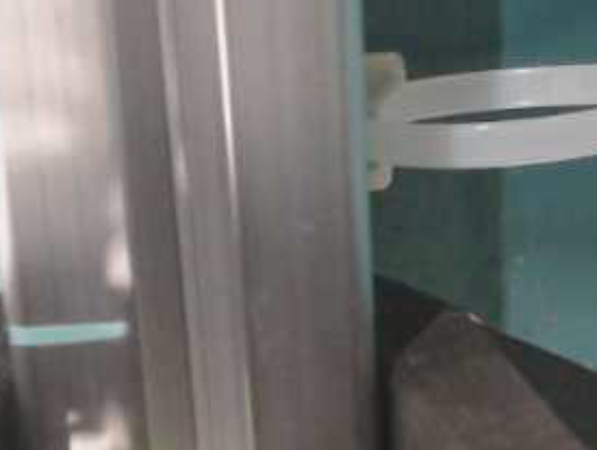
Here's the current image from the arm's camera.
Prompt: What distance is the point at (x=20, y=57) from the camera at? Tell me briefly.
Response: The depth is 10.7 cm.

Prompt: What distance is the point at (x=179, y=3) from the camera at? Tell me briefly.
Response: The depth is 10.7 cm.

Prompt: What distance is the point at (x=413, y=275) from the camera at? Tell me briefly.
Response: The depth is 17.4 cm.

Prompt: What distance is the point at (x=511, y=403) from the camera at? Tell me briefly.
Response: The depth is 10.3 cm.

